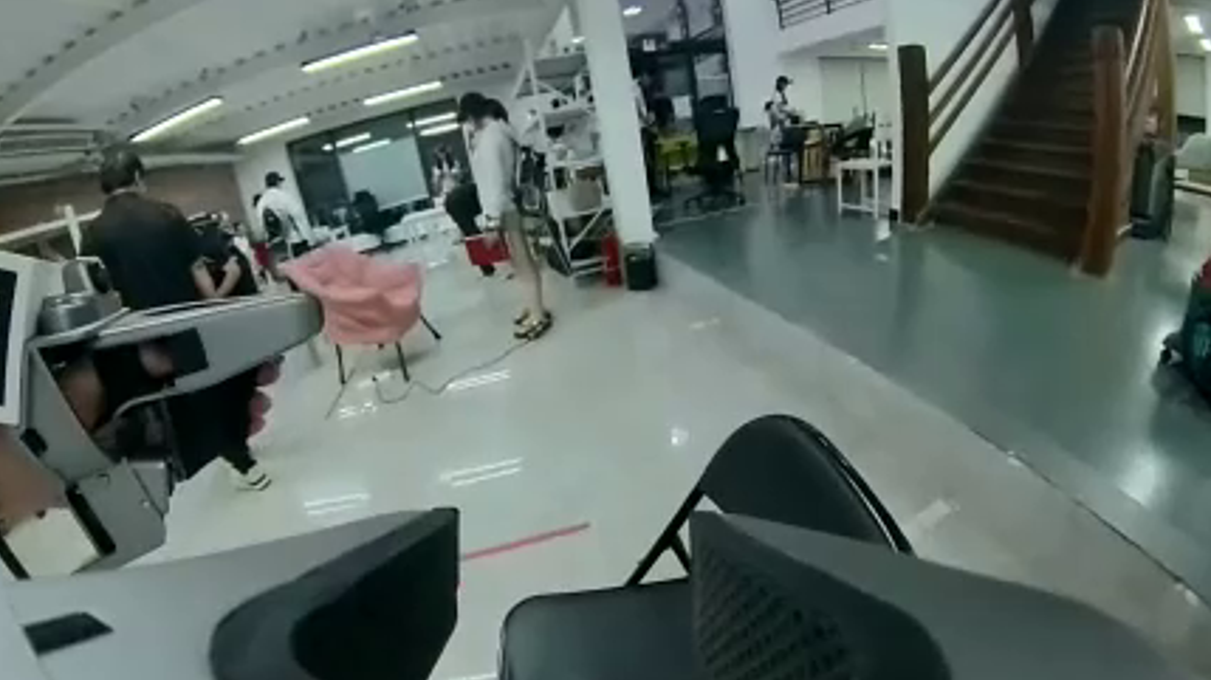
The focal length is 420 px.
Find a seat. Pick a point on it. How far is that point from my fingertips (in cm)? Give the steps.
Where the fingertips would meet: pixel (538, 509), depth ≈ 10.7 cm
Seat: pixel (371, 297), depth ≈ 239.8 cm
Ahead = object depth - fingertip depth = 239.8 - 10.7 = 229.1 cm
Right of the fingertips ≈ -114.1 cm
Down from the fingertips ≈ -12.1 cm
Total distance = sqrt(ahead^2 + right^2 + down^2) = sqrt(229.1^2 + (-114.1)^2 + (-12.1)^2) = 256.2 cm
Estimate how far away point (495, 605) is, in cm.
107.8
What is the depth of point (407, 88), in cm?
424.8
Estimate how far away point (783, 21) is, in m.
4.112
